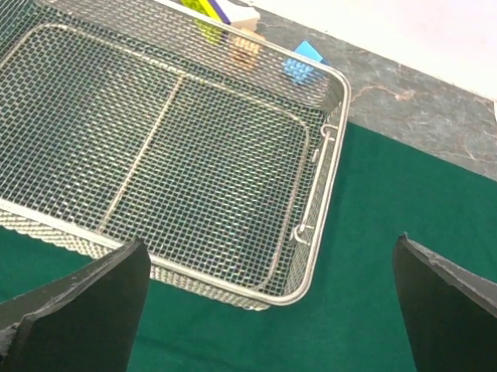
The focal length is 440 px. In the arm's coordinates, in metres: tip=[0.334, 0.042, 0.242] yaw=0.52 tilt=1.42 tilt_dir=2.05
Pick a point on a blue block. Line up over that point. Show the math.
Blue block: at (299, 70)
Spot straight below the gripper: (195, 362)
Offset right in the image ≈ 0.075 m
Offset up in the image ≈ 0.281 m
Image right, in the arm's axes = (cos(yaw), sin(yaw)) = (cos(0.52), sin(0.52)) = (0.868, 0.497)
Image up, in the arm's axes = (-sin(yaw), cos(yaw)) = (-0.497, 0.868)
Move = offset right · image right + offset up · image up = 0.075 · (0.868, 0.497) + 0.281 · (-0.497, 0.868) = (-0.075, 0.281) m
Target = tip + move = (0.334, 0.042) + (-0.075, 0.281) = (0.259, 0.323) m
Distance to move = √((-0.075)² + 0.281²) = 0.291 m
Lined up to begin with (within 0.02 m)? 0.291 ≥ 0.02, so no
